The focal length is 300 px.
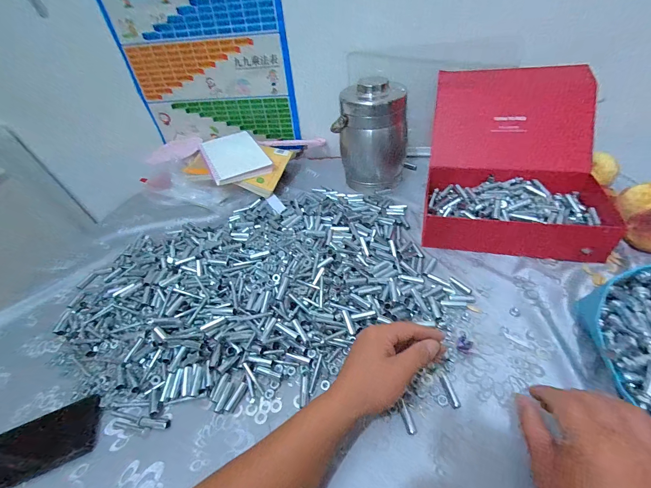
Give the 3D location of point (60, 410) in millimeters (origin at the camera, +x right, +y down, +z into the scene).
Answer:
(-371, 233, 415)

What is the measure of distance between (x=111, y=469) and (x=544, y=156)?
2.859ft

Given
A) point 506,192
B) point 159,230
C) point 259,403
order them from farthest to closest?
1. point 159,230
2. point 506,192
3. point 259,403

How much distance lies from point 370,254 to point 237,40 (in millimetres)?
644

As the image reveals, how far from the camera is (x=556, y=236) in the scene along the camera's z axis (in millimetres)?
508

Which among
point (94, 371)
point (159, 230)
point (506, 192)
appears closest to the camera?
point (94, 371)

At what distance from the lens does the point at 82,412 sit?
1.362 ft

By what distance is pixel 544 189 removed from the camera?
582 mm

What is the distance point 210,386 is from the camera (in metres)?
0.417

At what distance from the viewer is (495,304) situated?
1.539ft

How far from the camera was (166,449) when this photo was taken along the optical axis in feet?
1.223

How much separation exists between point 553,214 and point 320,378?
0.490m

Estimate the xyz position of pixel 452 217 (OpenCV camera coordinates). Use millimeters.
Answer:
(241, -51, 565)

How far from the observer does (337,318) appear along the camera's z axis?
1.511 ft

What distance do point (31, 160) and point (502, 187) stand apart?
1656mm

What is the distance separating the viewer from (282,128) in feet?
2.919

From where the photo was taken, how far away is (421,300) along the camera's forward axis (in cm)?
46.6

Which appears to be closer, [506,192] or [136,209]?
[506,192]

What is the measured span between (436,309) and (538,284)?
17.9 centimetres

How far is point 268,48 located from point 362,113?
12.99 inches

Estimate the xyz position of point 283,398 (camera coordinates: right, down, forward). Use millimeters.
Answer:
(-57, 211, 405)

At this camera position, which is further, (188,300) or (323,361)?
(188,300)
